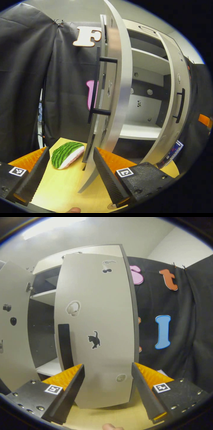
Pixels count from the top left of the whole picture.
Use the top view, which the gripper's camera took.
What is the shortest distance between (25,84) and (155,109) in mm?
918

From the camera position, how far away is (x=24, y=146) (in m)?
0.42

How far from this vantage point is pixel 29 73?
40.3 centimetres

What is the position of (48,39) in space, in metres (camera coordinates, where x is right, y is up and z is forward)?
(-0.408, 0.664, 0.488)

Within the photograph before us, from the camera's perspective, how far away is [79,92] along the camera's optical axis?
2.323 feet

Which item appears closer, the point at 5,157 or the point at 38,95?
the point at 5,157

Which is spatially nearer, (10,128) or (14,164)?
(14,164)

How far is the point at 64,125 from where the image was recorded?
74.6cm

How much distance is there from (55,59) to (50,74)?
0.512 feet

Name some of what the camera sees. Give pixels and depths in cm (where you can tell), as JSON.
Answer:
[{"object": "green striped slice", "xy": [67, 154], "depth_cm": 42.2}, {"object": "long black handle", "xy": [94, 85]}, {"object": "cabinet", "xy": [144, 62], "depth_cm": 49.7}, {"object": "table", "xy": [64, 189]}]

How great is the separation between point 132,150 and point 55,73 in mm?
856

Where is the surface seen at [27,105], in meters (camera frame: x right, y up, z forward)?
(-0.483, 0.010, 0.438)

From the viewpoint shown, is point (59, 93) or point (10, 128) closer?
point (10, 128)

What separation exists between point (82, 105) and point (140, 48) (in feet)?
2.31

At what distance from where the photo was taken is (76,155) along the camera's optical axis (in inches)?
18.80

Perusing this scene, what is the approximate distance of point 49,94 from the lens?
2.051 feet

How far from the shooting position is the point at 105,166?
83 mm

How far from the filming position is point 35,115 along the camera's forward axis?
0.53 m
